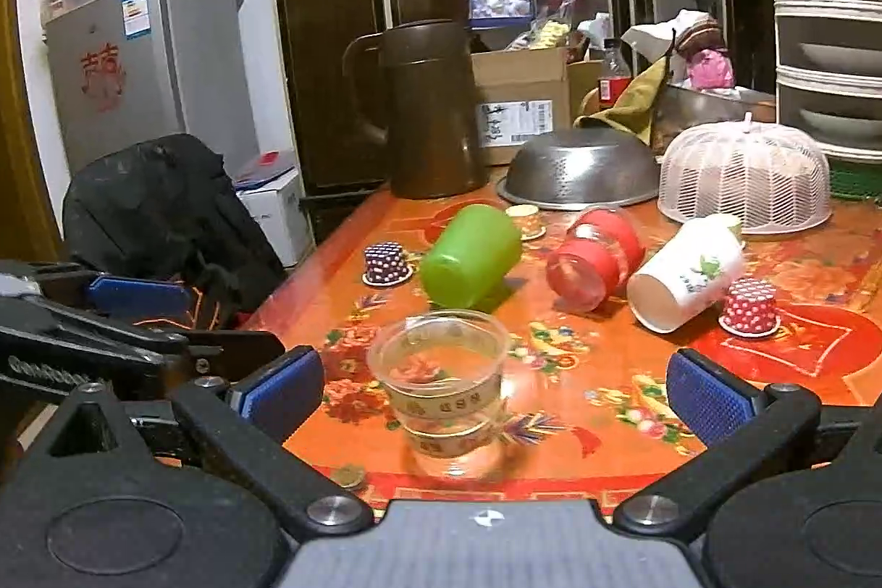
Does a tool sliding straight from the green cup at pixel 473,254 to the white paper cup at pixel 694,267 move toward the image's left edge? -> No.
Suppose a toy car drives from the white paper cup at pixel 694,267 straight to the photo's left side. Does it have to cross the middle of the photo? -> Yes.
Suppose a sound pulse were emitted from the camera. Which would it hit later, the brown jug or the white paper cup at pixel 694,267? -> The brown jug.
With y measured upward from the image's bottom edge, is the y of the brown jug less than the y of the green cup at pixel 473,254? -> No.
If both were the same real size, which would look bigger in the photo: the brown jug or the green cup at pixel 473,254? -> The green cup.
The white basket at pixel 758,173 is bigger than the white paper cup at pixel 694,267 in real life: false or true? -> True.
